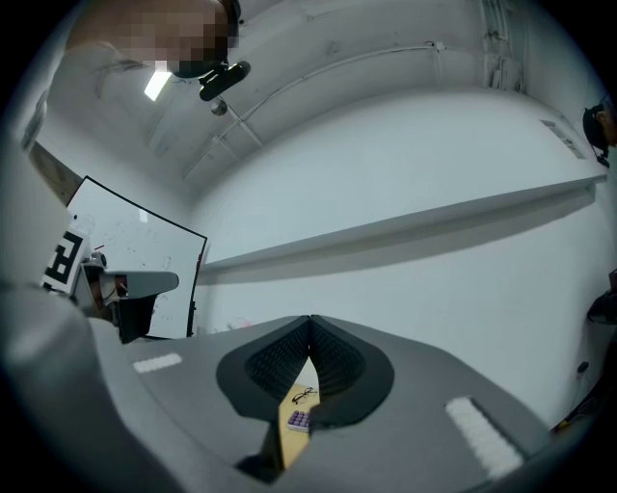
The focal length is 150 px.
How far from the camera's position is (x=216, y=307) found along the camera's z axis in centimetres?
103.1

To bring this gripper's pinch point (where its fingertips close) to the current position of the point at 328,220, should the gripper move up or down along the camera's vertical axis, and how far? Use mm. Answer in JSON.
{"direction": "up", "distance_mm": 164}

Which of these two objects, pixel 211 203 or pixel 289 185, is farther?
pixel 211 203

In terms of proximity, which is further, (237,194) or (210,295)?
(237,194)

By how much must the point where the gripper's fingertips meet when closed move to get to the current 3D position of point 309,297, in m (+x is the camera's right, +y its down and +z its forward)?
(0.003, 0.230, 0.629)

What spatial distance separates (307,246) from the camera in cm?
79.0

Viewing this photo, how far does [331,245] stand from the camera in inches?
30.44

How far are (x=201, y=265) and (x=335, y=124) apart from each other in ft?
5.657

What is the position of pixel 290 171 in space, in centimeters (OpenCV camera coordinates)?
(-15.0, -53.8, 102.7)

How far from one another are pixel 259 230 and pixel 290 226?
0.243 metres

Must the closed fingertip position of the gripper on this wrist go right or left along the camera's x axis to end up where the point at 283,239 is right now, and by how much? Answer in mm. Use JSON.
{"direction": "left", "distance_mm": 135}

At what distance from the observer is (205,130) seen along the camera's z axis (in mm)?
1493

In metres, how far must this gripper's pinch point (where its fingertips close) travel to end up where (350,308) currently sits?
0.607

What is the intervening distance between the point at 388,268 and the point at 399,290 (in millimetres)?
113

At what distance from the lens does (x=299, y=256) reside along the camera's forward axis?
869mm

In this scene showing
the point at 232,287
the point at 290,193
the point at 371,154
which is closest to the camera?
the point at 371,154

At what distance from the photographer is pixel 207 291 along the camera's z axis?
46.15 inches

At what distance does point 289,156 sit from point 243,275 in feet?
3.481

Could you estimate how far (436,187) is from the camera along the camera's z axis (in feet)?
1.636

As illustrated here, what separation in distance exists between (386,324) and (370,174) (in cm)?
72.1

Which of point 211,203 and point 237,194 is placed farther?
point 211,203

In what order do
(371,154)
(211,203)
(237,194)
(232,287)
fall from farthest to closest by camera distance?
(211,203) > (237,194) > (232,287) > (371,154)

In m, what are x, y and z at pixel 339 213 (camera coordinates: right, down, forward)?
(0.138, -0.142, 0.672)

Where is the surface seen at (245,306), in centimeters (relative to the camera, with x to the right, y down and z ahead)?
(-44.5, 43.4, 89.9)

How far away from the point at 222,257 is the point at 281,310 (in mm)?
603

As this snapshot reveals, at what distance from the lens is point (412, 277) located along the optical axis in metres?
0.556

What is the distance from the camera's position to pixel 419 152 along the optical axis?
1.965ft
